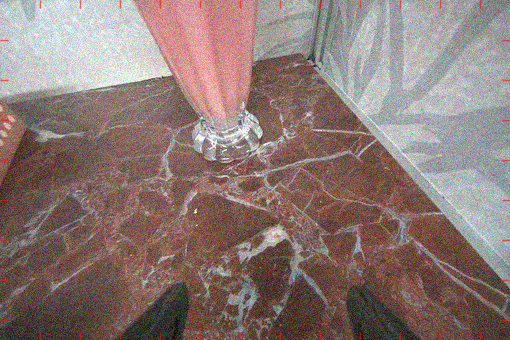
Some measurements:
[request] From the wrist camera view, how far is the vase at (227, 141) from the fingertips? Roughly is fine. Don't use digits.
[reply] Eighteen centimetres.
